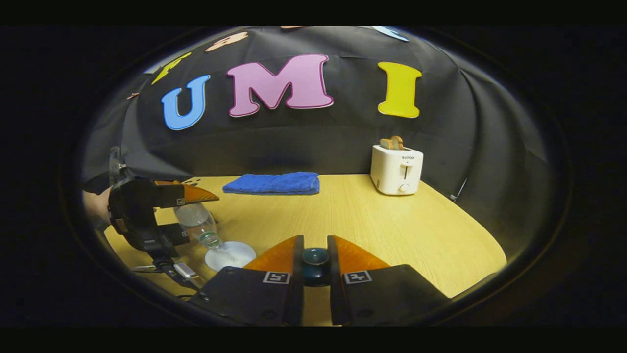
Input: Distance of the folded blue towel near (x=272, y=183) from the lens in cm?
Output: 50.5 cm
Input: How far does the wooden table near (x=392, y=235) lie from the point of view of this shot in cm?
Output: 24.4 cm
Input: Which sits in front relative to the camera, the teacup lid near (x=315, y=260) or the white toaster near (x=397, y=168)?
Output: the teacup lid
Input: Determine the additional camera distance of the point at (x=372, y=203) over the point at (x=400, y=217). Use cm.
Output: 7.2 cm
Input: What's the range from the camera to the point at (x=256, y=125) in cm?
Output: 47.1 cm
